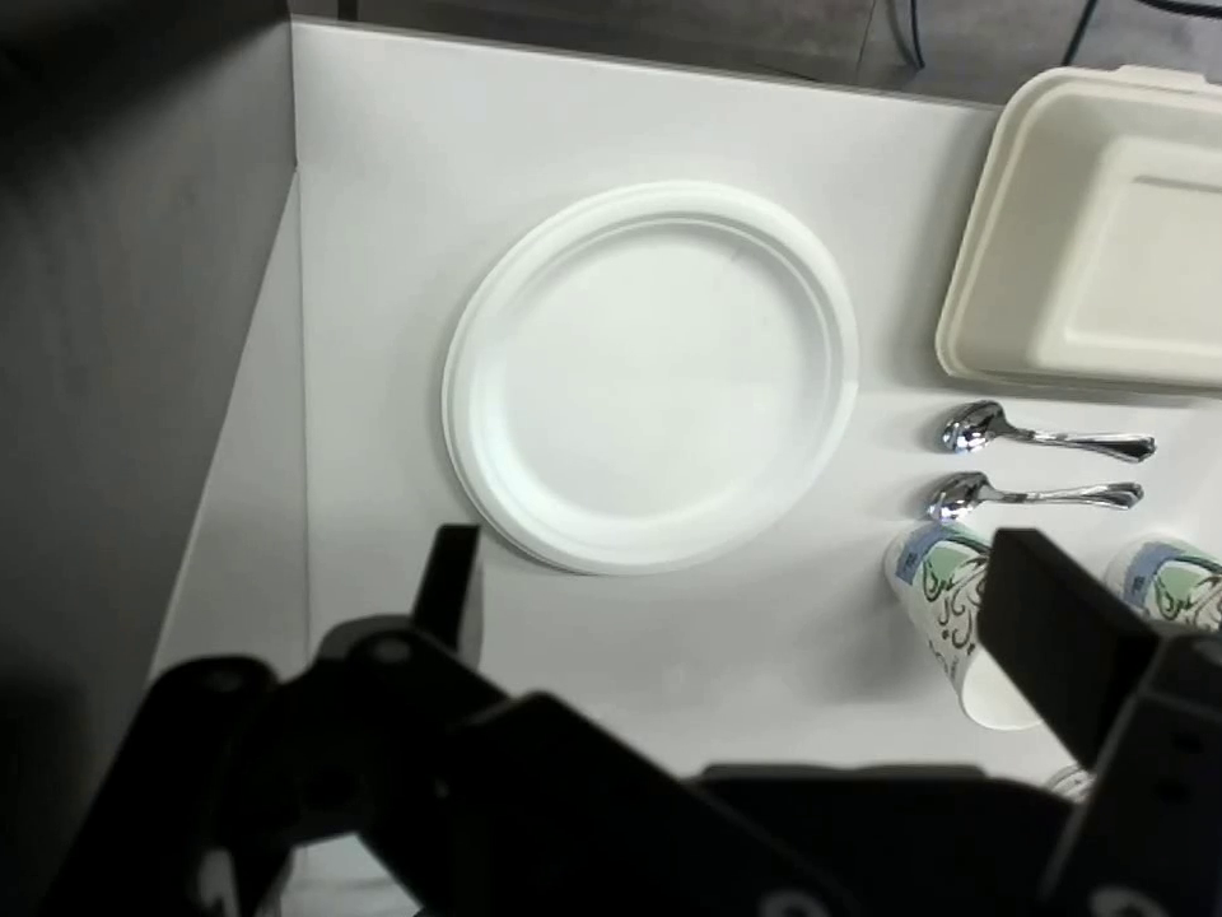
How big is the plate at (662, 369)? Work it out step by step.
Physical span ≈ 22.2 cm
Opposite edges: (445, 440), (852, 317)
Span in the image = √((852 - 445)² + (440 - 317)²) = 425 px
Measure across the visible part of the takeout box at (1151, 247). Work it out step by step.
Physical span ≈ 15.6 cm
Opposite edges: (1145, 390), (1160, 71)
Span in the image = √((1160 - 1145)² + (390 - 71)²) = 319 px
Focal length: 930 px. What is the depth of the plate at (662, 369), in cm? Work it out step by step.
Depth = focal length · physical span / span in the image = 930 · 22.2 / 425 = 48.6 cm
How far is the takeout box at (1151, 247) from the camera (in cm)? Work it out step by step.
Depth = focal length · physical span / span in the image = 930 · 15.6 / 319 = 45.5 cm
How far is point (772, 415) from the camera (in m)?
0.520
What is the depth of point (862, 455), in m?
0.546
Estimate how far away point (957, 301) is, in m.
0.473
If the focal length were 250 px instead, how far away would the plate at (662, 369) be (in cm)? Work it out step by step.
Depth = focal length · physical span / span in the image = 250 · 22.2 / 425 = 13.1 cm
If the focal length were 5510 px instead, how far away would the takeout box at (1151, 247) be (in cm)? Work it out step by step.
Depth = focal length · physical span / span in the image = 5510 · 15.6 / 319 = 269.5 cm
